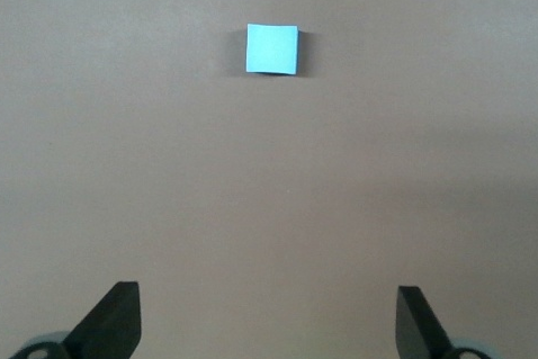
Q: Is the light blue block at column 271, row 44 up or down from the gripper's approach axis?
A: up
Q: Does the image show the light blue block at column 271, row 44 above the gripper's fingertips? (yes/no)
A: yes
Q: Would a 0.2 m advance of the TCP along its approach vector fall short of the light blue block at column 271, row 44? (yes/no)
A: yes
